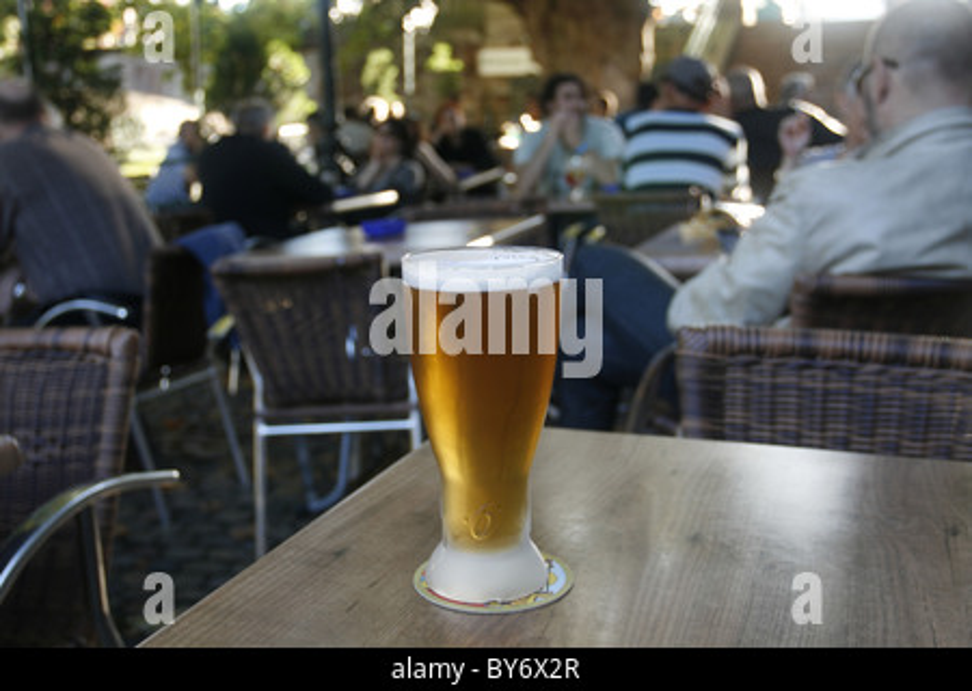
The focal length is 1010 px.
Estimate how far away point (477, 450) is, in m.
0.725
